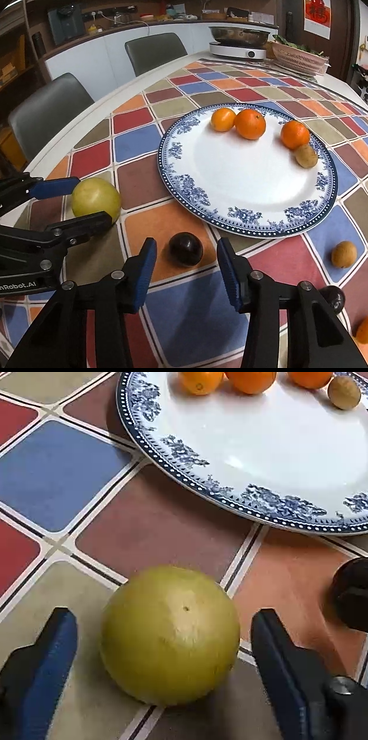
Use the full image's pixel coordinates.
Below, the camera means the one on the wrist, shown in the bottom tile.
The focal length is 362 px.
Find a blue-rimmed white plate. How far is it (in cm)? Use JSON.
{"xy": [285, 471], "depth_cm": 19.9}
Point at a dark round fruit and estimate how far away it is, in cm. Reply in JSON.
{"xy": [362, 575], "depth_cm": 14.1}
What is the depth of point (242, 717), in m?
0.12
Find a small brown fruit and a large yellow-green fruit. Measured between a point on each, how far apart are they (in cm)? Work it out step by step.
Small brown fruit: at (344, 393), depth ≈ 23.7 cm
Large yellow-green fruit: at (171, 634), depth ≈ 10.0 cm
Offset in the image plane ≈ 18.8 cm
Depth offset = 23.7 - 10.0 = 13.7 cm
Distance = sqrt(offset in the image plane^2 + depth offset^2) = sqrt(18.8^2 + 13.7^2) = 23.3 cm
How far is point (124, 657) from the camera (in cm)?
10.1
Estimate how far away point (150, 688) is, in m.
0.10
